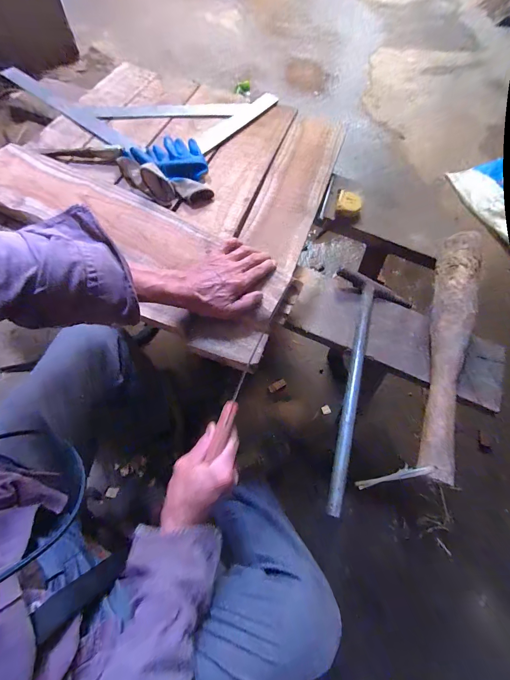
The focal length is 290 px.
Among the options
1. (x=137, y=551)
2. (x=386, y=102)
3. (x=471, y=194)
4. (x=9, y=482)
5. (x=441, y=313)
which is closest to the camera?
(x=137, y=551)

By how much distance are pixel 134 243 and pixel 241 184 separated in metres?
0.276

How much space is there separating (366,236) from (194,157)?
40.7 cm

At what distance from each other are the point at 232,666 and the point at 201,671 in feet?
0.121

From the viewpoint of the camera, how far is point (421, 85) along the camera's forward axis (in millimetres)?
1843

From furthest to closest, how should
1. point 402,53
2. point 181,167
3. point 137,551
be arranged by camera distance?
point 402,53 → point 181,167 → point 137,551

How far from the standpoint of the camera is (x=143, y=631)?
305mm

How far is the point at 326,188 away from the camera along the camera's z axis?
65.0 centimetres

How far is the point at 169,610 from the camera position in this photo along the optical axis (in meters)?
0.304

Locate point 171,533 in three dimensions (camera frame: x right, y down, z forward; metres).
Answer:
(-0.098, 0.226, 0.338)

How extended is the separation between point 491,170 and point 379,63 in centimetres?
118.5

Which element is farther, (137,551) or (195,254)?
(195,254)

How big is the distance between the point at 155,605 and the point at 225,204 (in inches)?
24.90

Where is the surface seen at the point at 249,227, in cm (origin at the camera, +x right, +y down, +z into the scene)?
(-1.1, -22.3, 57.3)

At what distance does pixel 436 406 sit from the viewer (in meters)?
0.448

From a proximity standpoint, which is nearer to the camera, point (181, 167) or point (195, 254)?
point (195, 254)

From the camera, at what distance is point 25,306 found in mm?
291

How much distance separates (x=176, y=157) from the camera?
61.2 centimetres

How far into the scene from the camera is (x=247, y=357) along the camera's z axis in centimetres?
46.7

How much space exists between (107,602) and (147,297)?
1.347ft

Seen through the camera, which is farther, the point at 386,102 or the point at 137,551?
the point at 386,102

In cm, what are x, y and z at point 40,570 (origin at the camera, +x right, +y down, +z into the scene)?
(-25.9, 27.8, 34.8)

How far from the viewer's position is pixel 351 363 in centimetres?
49.4
